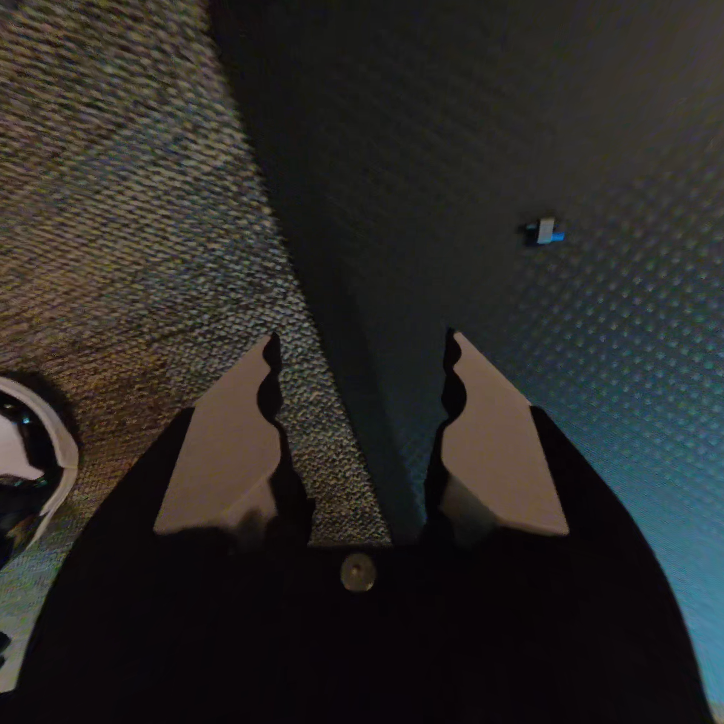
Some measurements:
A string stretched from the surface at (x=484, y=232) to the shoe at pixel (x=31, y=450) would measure 50.3 centimetres.
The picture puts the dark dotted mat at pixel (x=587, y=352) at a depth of 23.3 centimetres.
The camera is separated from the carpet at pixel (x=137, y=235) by 27.3 centimetres.
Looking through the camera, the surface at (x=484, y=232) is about 21.7 centimetres away.
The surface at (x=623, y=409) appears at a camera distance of 24.4 centimetres.
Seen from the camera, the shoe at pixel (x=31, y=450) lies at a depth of 33.4 centimetres.
